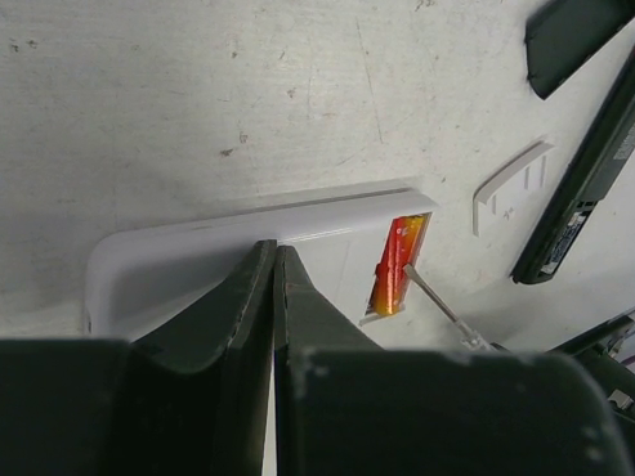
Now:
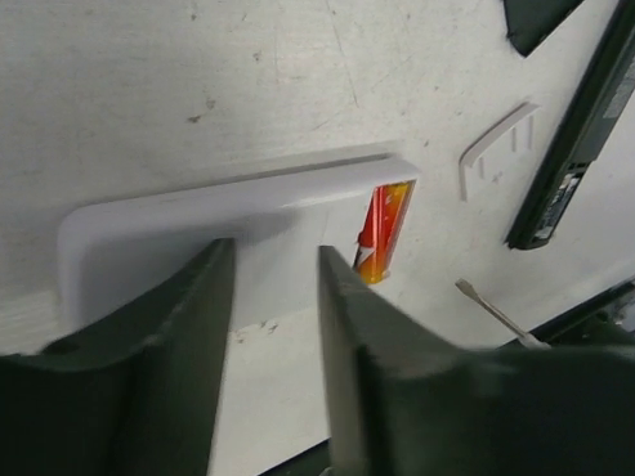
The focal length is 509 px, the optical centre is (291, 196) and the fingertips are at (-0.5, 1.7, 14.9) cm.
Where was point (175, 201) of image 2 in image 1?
[204, 232]
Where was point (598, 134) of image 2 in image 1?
[607, 174]
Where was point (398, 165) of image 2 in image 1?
[416, 198]
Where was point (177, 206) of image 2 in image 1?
[206, 238]
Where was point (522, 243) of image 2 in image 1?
[527, 278]
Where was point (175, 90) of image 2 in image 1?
[211, 124]
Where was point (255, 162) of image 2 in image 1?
[281, 195]
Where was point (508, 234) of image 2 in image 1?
[513, 268]
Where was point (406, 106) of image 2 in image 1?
[427, 143]
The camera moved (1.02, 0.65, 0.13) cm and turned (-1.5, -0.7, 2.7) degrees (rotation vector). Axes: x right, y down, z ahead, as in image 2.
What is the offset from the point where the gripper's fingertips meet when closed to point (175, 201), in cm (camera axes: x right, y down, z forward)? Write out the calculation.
Match in image 1: (204, 232)
Lens distortion: small
With the camera's turn undone = (204, 232) rotated by (1.5, 0.7, -2.7) degrees = (212, 222)
Disparity in x = 212 - 175 = 37 px
Pixels from centre = 212 - 291 = -79 px
Depth = (focal length × move right - pixels from centre × move ahead) / disparity = (509 × 1.02 - (-79) × 0.13) / 37 = (519.18 - (-10.27)) / 37 = 529.45 / 37 = 14.3 cm
Right of the camera = (x - centre x) × depth / focal length = (175 - 291) × 14.3 / 509 = -3.3 cm
Down from the camera = (y - centre y) × depth / focal length = (201 - 196) × 14.3 / 509 = 0.1 cm
From the fingertips = (right, down, depth) - fingertips = (-3.3, 0.1, 14.3) - (-0.5, 1.7, 14.9) = (-2.8, -1.6, -0.6) cm
Is that point where the fingertips would close? maybe
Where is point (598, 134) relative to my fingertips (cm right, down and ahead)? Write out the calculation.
Match in image 1: (607, 174)
Lens distortion: small
With the camera's turn undone = (607, 174) rotated by (1.5, 0.7, -2.7) degrees = (615, 145)
Disparity in x = 615 - 598 = 17 px
Pixels from centre = 615 - 291 = 324 px
Depth = (focal length × move right - pixels from centre × move ahead) / disparity = (509 × 1.02 - 324 × 0.13) / 17 = (519.18 - 42.12) / 17 = 477.06 / 17 = 28.1 cm
Right of the camera ≈ 17.2 cm
Down from the camera ≈ -3.5 cm
From the fingertips = (right, down, depth) - fingertips = (17.2, -3.5, 28.1) - (-0.5, 1.7, 14.9) = (17.7, -5.2, 13.2) cm
Is that point where the fingertips would close? no
